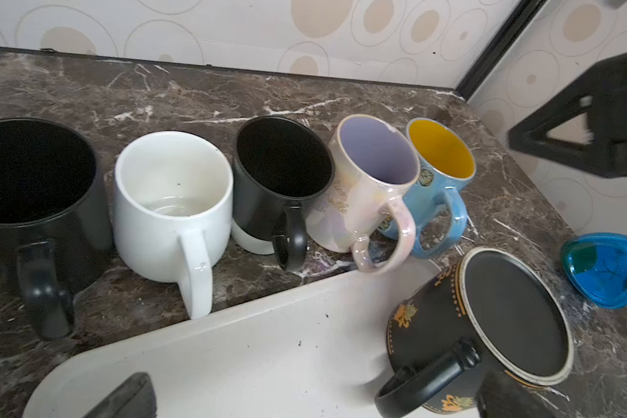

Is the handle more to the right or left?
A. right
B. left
B.
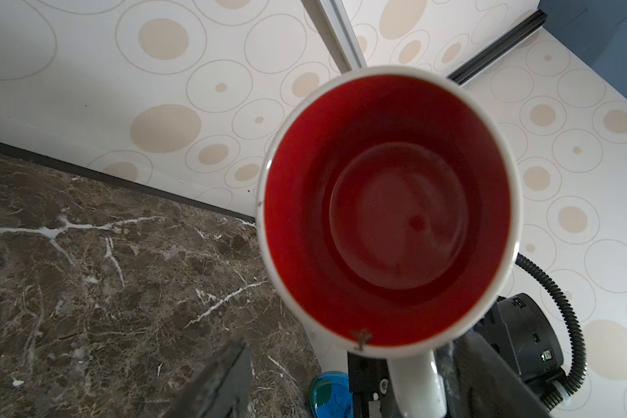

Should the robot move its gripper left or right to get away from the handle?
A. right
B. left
B.
